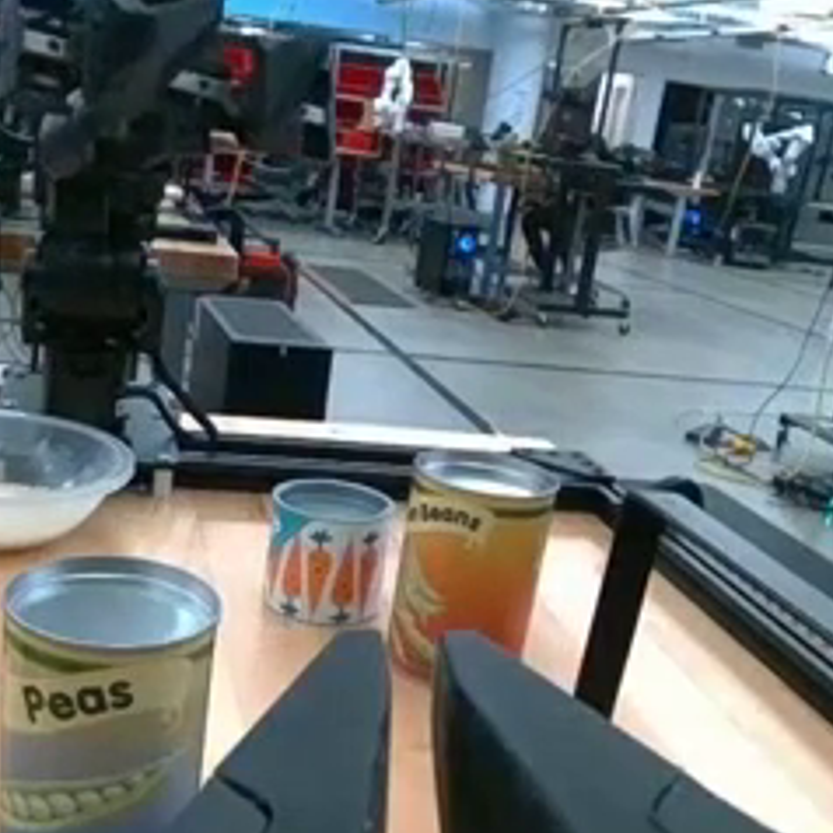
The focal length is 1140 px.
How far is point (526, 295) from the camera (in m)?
5.38
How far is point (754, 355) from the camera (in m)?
4.95
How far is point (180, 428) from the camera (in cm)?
79.2
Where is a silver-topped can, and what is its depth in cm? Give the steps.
Pixel: (334, 516)
Opposite edges: (323, 625), (336, 482)
Size in pixels = sqrt((336 - 323)^2 + (625 - 482)^2) = 144 px
Real size ≈ 7.8 cm
Depth = focal length * real size / size in pixels = 1140 * 7.8 / 144 = 61.8 cm
